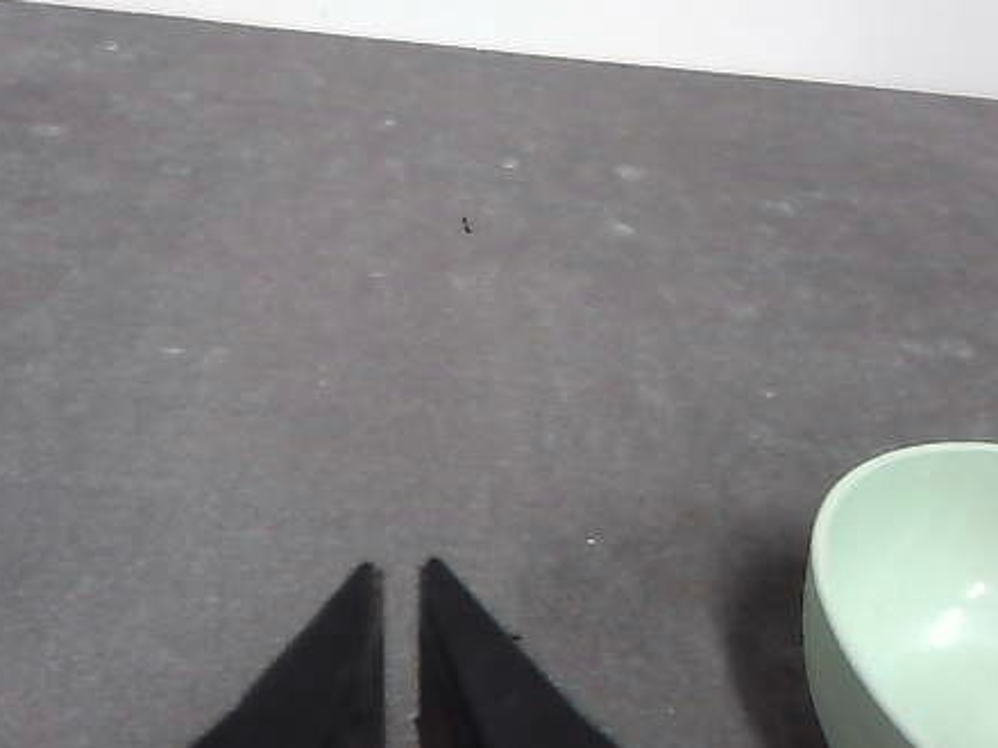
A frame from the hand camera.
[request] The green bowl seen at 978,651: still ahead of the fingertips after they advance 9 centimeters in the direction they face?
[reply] yes
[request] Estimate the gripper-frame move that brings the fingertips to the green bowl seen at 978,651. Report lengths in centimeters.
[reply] 15.8 to the right / 10.8 down / 13.3 forward
